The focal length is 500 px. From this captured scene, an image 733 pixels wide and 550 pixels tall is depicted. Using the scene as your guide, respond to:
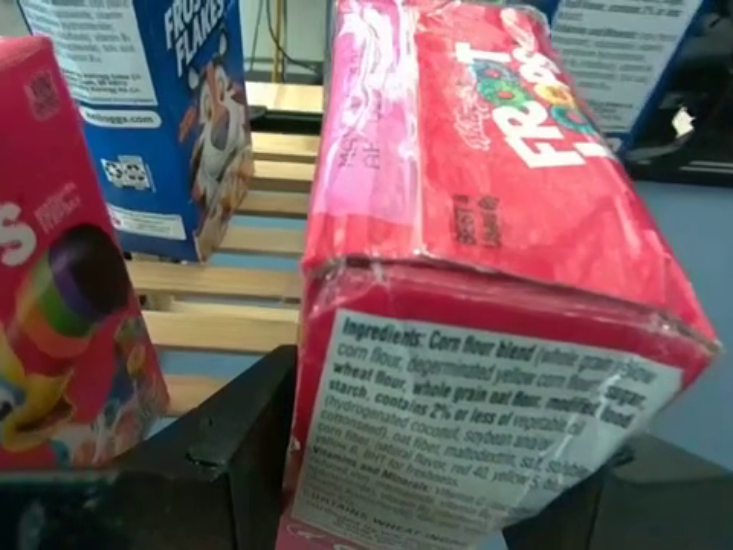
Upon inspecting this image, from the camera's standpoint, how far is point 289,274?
20.5 cm

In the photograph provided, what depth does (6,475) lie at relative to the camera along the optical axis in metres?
0.033

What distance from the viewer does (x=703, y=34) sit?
269mm

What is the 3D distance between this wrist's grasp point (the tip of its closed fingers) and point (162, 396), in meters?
0.084

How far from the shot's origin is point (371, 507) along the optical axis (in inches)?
3.02

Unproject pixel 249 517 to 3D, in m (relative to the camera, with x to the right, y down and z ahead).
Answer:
(-0.017, 0.034, 0.069)

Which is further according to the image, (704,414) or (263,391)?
(704,414)

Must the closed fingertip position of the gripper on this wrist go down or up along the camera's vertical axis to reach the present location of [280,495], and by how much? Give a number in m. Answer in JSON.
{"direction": "down", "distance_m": 0.019}

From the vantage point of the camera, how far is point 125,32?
0.133m

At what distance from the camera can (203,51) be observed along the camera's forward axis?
0.554 feet

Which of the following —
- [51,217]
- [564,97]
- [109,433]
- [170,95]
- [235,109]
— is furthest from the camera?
[235,109]

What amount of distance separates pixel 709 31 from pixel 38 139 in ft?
1.054

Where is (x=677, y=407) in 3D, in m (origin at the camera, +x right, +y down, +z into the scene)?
(0.230, 0.098, 0.378)

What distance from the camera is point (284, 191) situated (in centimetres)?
24.5

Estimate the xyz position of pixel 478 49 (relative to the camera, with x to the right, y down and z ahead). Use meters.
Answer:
(0.016, -0.033, 0.074)

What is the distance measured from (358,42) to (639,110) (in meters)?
0.126

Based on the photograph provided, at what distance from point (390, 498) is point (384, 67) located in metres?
0.061

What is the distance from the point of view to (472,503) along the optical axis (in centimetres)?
7.0

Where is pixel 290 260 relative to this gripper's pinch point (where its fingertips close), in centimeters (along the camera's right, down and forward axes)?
(-3.6, -2.6, 10.2)

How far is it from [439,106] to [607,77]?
0.382ft

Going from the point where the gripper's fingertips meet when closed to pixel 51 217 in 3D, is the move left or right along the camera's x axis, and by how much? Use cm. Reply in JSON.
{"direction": "left", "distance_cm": 6.3}

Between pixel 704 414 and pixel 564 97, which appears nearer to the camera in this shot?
pixel 564 97

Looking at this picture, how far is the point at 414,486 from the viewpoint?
0.069 meters

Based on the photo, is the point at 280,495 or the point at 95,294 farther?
the point at 95,294

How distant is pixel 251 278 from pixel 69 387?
9.8cm

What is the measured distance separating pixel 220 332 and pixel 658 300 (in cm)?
15.7

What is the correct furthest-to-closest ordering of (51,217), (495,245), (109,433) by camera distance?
(109,433) > (51,217) > (495,245)
